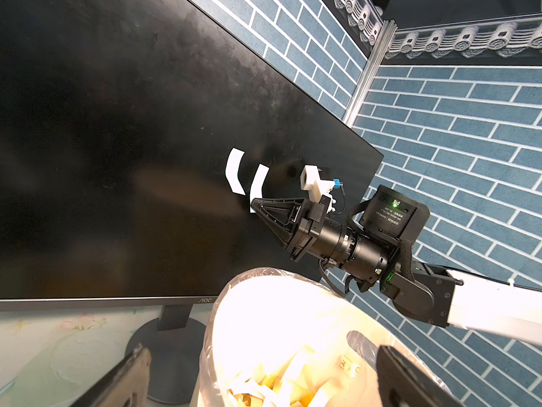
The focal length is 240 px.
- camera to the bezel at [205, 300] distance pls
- 40.6 centimeters
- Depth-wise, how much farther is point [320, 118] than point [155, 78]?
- 13.6 centimeters
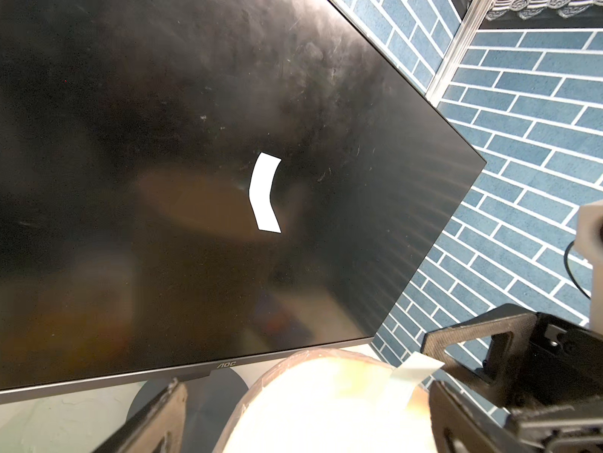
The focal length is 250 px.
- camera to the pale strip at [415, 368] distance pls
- 14.1 centimeters
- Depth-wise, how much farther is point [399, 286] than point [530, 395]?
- 29.1 centimeters
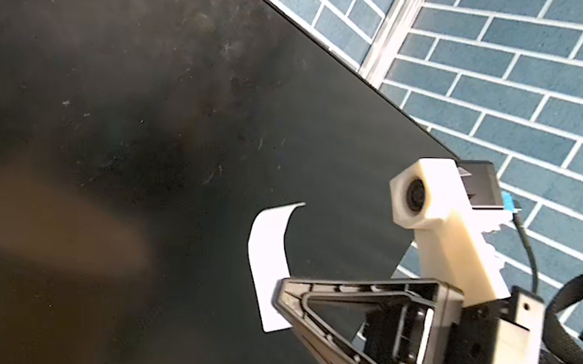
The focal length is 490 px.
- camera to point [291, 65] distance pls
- 35.2 centimeters
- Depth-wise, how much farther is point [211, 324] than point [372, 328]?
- 13.2 centimeters
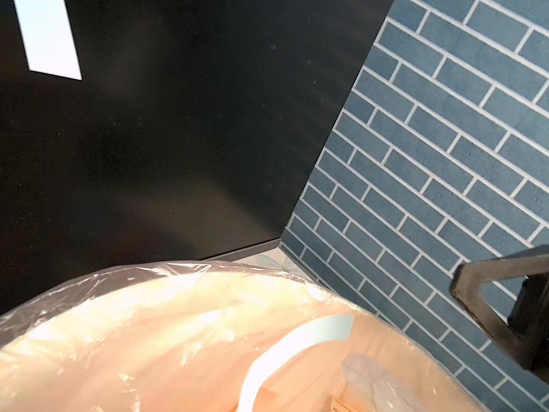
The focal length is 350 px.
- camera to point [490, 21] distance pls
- 50.6 centimeters
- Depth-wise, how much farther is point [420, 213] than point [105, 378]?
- 46.9 centimeters
